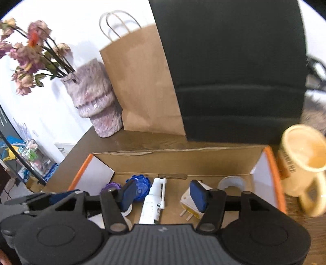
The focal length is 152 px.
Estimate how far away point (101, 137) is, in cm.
47.8
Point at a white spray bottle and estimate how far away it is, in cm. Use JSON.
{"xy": [152, 205], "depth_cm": 22.3}
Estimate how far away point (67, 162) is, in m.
0.45
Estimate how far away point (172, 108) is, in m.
0.34
